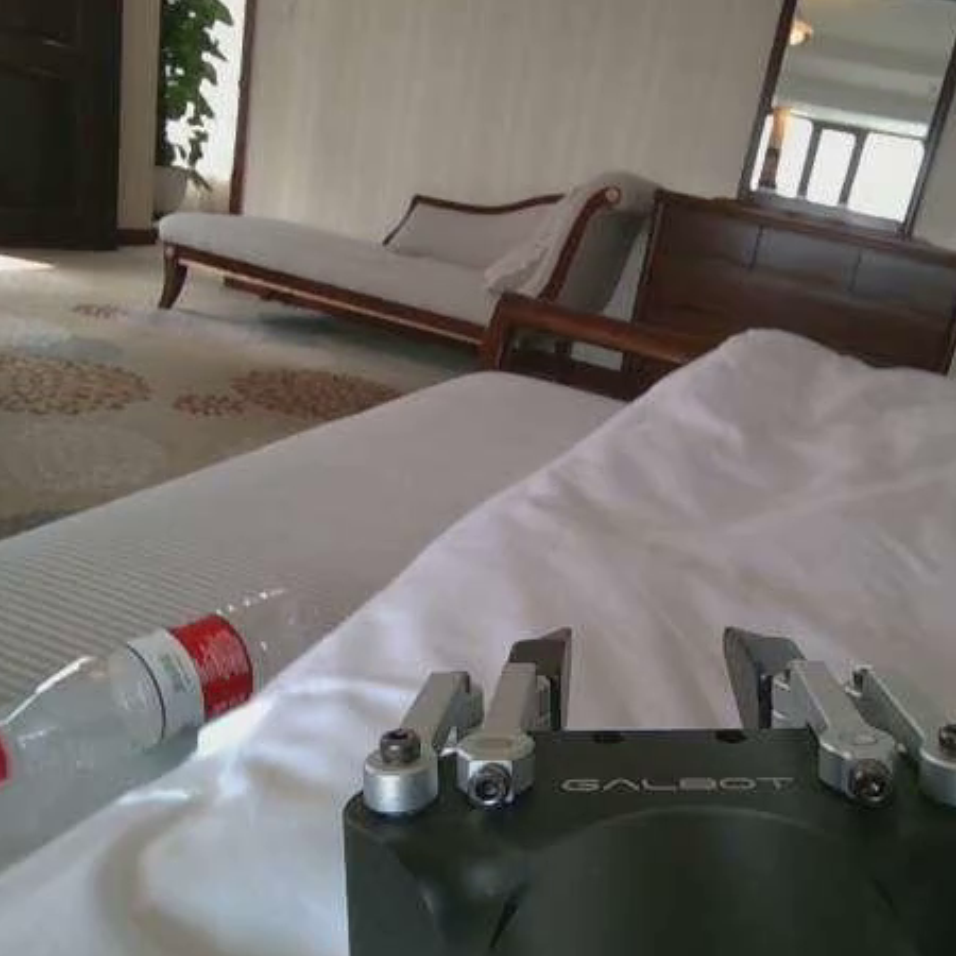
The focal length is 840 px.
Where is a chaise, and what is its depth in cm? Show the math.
Position in the image: (440, 272)
Endpoints: (163, 294), (626, 251)
Span in pixels = √((626 − 163)² + (294 − 251)²) = 465 px
True span ≈ 184.4 cm
Depth = focal length × true span / span in pixels = 840 × 184.4 / 465 = 333.1 cm
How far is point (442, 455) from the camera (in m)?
1.117
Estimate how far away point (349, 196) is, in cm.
374.9
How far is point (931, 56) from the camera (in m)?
3.014
